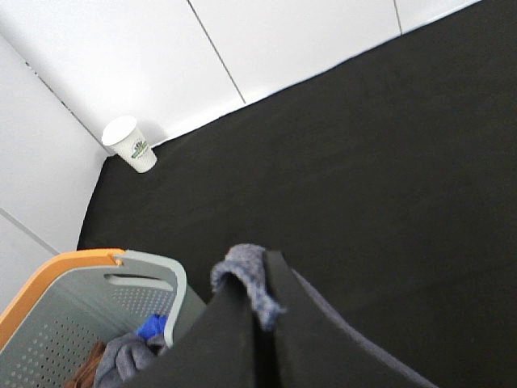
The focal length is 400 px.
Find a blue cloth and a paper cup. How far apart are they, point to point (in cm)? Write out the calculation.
Blue cloth: at (153, 326), depth ≈ 56.8 cm
Paper cup: at (123, 137), depth ≈ 91.7 cm
Offset across the image ≈ 34.3 cm
Depth offset = 91.7 - 56.8 = 34.9 cm
Total distance = √(offset across the image² + depth offset²) = √(34.3² + 34.9²) = 48.9 cm
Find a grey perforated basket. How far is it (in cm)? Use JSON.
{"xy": [90, 305], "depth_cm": 57.6}
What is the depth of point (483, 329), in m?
0.43
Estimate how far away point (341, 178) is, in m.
0.68
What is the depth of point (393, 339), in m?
0.47
